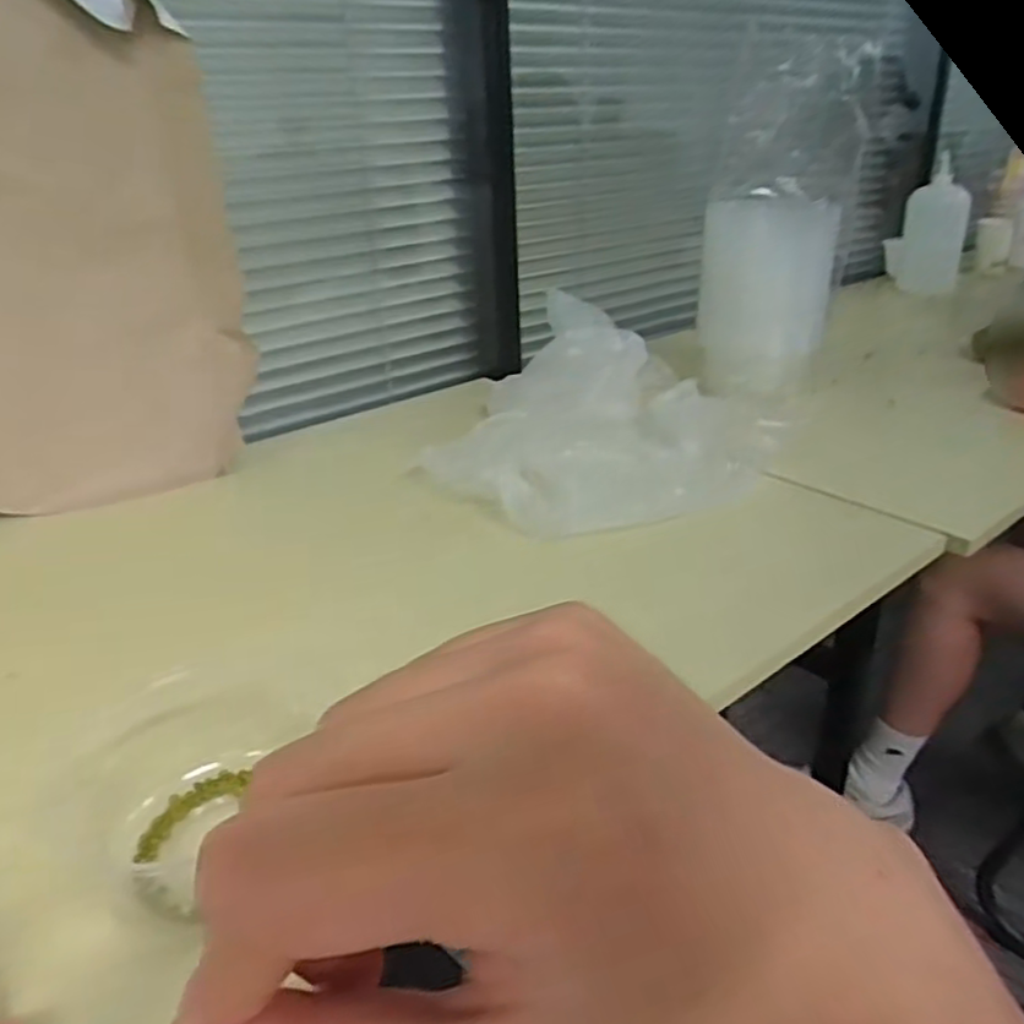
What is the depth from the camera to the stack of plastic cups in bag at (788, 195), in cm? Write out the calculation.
Edges: (814, 38), (743, 393)
Actual size across the line of sight ≈ 38.0 cm
Size in the image = √((814 - 743)² + (393 - 38)²) = 362 px
Focal length ≈ 800 px
Distance = focal length · actual size / size in the image = 800 · 38.0 / 362 = 84.0 cm
